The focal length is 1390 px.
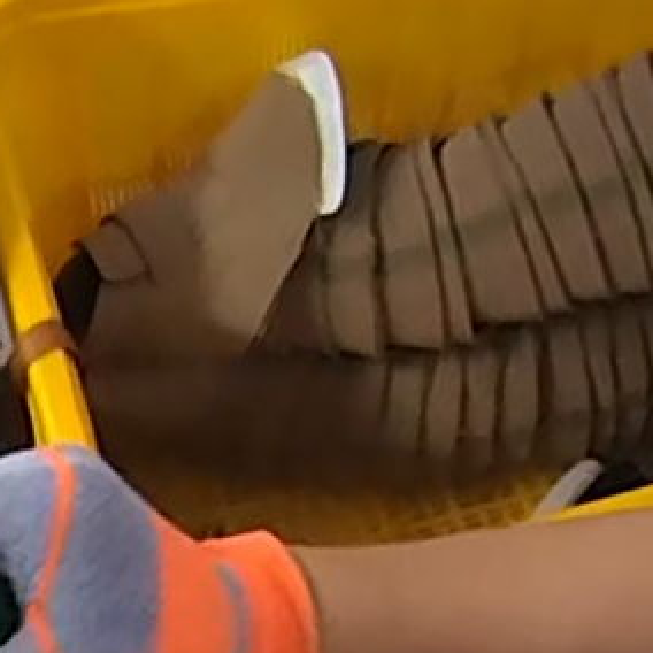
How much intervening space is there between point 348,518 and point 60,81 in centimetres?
44.1

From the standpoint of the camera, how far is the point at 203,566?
1.292ft

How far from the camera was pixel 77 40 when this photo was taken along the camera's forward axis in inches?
40.07

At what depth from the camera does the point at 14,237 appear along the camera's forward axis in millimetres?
843

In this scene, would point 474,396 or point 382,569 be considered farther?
point 474,396

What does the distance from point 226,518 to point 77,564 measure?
2.721ft

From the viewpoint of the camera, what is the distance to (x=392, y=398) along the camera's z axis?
1115mm

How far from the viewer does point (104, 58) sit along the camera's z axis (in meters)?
1.04

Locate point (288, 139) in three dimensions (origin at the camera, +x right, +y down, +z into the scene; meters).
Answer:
(-0.028, -0.137, 1.010)

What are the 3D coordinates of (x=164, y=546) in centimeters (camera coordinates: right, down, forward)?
(-4.4, 6.0, 38.5)

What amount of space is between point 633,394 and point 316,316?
0.29 meters

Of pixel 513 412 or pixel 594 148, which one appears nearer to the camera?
pixel 594 148

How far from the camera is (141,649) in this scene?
367mm

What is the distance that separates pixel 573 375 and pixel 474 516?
168 mm

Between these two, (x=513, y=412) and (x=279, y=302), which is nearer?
(x=279, y=302)

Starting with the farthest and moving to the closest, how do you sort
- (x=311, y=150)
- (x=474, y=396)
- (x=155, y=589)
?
(x=474, y=396), (x=311, y=150), (x=155, y=589)

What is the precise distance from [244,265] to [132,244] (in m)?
0.08

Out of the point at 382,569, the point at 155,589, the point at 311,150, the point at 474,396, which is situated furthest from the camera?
the point at 474,396

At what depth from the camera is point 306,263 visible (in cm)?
102.5

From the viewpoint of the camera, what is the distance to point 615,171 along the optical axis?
3.380 feet

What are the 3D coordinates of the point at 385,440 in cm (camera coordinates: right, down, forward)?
(4.7, 9.1, 113.8)

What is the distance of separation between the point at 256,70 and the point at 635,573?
72.3 centimetres

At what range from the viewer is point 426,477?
3.841 ft
